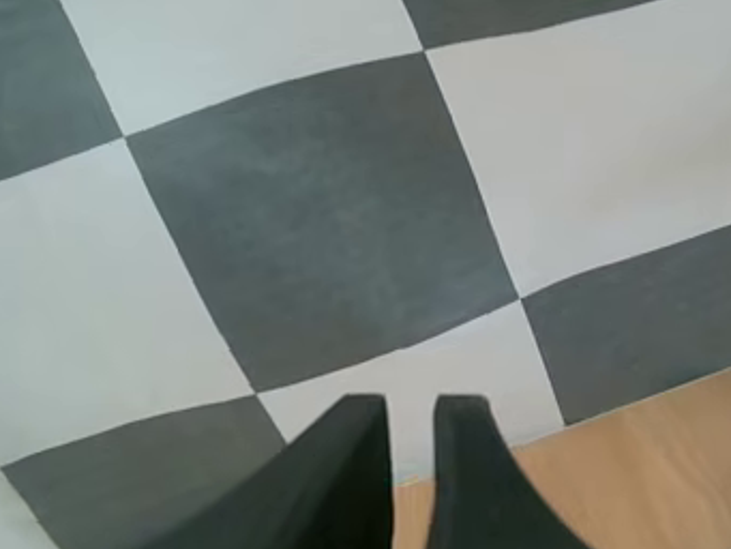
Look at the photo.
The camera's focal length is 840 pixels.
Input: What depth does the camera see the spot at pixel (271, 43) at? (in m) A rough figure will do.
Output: 0.39 m.
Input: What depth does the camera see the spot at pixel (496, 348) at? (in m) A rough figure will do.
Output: 0.47 m.
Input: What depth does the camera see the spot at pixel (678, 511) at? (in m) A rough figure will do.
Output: 0.41 m.
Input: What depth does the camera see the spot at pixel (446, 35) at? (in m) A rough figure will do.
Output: 0.38 m.
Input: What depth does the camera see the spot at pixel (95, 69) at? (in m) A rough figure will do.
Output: 0.40 m.
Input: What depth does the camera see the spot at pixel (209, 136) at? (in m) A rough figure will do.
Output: 0.42 m.
